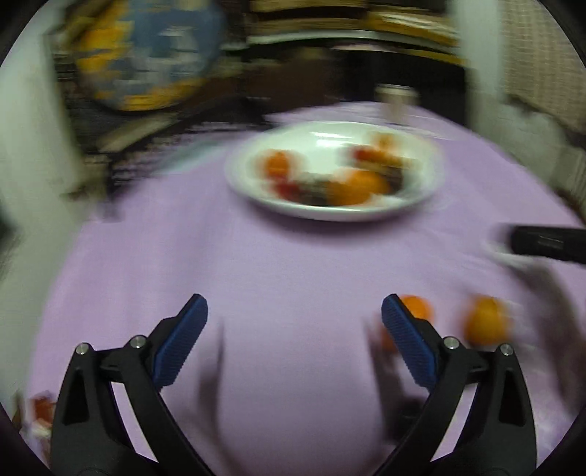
Prompt: Given the point at (x=320, y=406) and the point at (x=418, y=350), return the one farther from the camera.
Response: point at (x=320, y=406)

Prompt: What's the z-distance of the plate seen at (x=330, y=212) from the camera in centimetres? Just the number.
Response: 18.3

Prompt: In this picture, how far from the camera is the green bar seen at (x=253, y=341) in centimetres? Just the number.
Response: green bar not found

